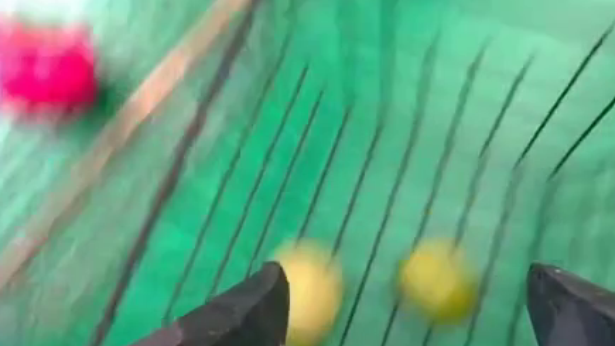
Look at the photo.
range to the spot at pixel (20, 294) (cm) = 33.4
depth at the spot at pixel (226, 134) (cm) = 33.9
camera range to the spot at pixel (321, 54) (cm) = 34.3
